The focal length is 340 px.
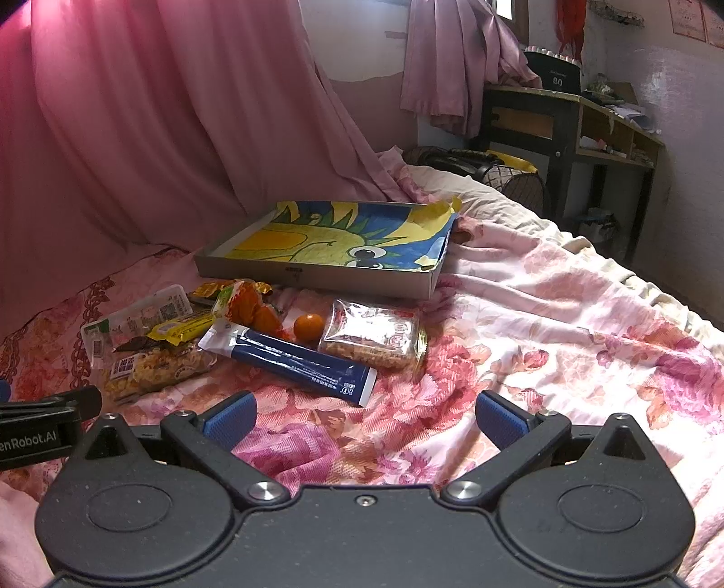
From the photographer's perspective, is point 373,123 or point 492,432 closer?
point 492,432

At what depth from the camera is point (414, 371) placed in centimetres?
32.9

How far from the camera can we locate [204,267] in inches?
18.25

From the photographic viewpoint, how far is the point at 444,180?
2.037 feet

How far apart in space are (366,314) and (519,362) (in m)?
0.175

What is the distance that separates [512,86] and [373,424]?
92.2 centimetres

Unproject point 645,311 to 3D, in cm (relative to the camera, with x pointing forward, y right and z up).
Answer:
(31.9, 35.2, 0.1)

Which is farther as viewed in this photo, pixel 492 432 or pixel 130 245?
pixel 130 245

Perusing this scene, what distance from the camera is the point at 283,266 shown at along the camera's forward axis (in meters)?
0.409

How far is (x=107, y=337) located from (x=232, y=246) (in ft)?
0.885

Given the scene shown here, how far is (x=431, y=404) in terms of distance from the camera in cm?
28.4

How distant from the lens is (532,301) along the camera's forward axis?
39.8cm

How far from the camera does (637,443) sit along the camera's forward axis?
0.203ft

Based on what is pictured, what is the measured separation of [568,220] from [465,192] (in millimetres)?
1273

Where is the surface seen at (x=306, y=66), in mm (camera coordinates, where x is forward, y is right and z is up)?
(509, -113, 464)

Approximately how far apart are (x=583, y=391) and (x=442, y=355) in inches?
6.27

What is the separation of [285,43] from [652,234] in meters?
1.880

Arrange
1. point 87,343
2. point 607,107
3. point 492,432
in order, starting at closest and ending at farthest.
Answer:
point 492,432
point 87,343
point 607,107

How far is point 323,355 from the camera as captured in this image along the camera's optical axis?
327 mm

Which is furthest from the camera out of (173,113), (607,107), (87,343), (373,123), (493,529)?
(607,107)

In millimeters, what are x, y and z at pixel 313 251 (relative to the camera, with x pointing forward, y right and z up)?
(514, -80, 95)

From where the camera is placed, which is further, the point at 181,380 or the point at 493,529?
the point at 181,380

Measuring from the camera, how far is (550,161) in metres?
0.726
